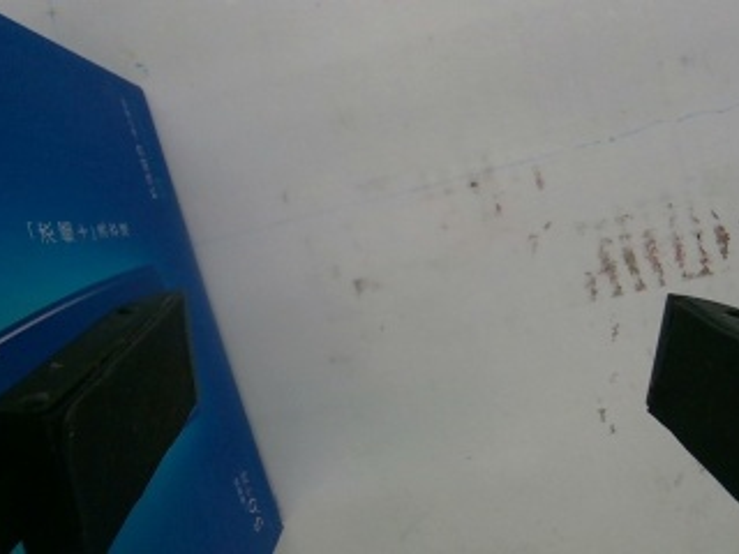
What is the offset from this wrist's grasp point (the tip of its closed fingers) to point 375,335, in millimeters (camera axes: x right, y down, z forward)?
(-7, 23, 149)

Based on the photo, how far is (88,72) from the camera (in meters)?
0.204

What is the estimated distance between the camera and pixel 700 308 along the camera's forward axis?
0.265 feet

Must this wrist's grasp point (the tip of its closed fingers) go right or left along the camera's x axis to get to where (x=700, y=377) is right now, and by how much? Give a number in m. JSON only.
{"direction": "right", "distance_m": 0.044}

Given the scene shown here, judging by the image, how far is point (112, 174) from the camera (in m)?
0.200

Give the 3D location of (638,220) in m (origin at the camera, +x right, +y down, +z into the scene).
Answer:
(0.133, -0.028, 0.246)

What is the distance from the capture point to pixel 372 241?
256 millimetres

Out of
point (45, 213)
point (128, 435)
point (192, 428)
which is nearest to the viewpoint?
point (128, 435)

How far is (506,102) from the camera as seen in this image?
24.2cm

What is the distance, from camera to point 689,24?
0.763ft

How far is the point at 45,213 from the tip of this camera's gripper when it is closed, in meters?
0.120

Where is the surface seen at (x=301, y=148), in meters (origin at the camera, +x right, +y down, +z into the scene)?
(-0.034, -0.064, 0.251)

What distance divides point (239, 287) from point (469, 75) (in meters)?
0.157

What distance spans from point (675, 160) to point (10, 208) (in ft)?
0.892

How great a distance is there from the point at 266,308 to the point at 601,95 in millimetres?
197

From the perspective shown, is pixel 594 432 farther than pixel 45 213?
Yes

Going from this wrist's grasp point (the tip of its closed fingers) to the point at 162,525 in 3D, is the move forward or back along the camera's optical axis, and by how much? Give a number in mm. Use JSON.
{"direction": "forward", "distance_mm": 61}

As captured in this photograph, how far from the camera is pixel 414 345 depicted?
10.31 inches

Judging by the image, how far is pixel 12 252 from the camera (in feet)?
0.449

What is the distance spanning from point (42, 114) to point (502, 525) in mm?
284

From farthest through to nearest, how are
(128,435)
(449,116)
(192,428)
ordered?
(449,116)
(192,428)
(128,435)

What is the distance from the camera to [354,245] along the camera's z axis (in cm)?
25.6

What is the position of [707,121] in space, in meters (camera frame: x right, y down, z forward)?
(0.162, -0.075, 0.238)

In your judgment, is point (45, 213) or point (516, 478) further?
point (516, 478)

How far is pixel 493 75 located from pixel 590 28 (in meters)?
0.049

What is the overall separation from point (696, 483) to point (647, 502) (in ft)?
0.088
